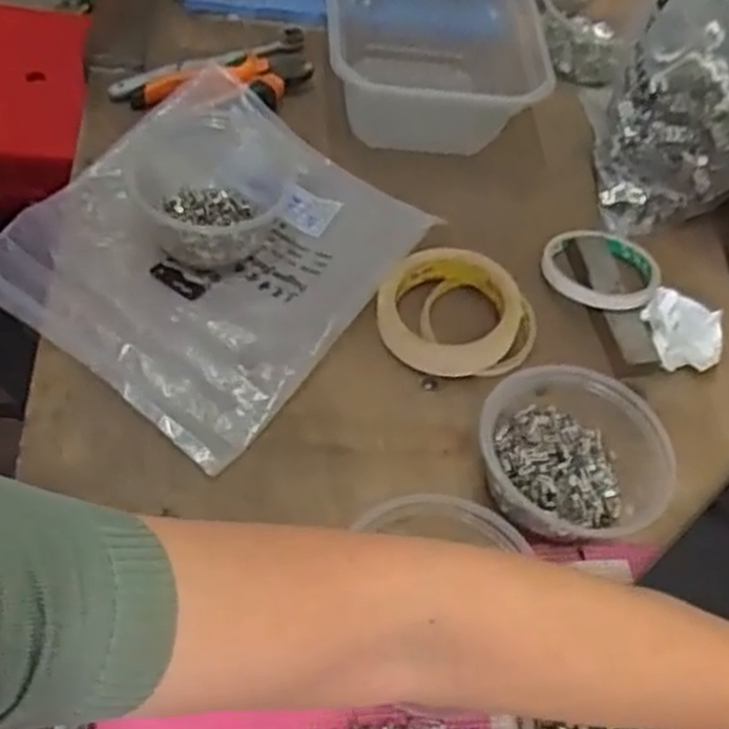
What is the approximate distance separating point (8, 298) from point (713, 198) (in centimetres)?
52.9

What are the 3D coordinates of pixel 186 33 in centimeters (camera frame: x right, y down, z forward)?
(-15.7, -28.8, 75.1)

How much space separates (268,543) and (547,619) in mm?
116

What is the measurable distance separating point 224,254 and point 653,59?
0.348 m

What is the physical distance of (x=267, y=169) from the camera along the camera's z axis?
0.658m

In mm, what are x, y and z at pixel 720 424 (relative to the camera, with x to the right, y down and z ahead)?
(249, 44, 596)

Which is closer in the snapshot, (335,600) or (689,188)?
(335,600)

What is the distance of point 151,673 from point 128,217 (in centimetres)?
42.8

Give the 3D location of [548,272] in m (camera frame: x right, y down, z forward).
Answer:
(0.136, -0.067, 0.635)

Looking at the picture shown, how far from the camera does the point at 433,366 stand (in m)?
0.575

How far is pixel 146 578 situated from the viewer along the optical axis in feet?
0.840

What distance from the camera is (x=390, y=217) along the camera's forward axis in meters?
0.632

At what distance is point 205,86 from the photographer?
0.656 m

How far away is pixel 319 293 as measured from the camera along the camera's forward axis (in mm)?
592

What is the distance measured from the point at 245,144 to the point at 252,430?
24.3 cm

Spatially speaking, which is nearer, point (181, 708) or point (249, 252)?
point (181, 708)

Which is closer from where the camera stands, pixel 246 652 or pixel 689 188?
pixel 246 652

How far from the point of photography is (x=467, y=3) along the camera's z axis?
738 millimetres

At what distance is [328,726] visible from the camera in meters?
0.426

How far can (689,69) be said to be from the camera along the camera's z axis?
62.7 centimetres

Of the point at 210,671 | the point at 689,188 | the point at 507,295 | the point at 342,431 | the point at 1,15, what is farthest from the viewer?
the point at 1,15

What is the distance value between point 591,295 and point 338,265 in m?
0.183

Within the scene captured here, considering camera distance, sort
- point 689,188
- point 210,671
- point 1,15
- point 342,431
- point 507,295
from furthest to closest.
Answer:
point 1,15, point 689,188, point 507,295, point 342,431, point 210,671
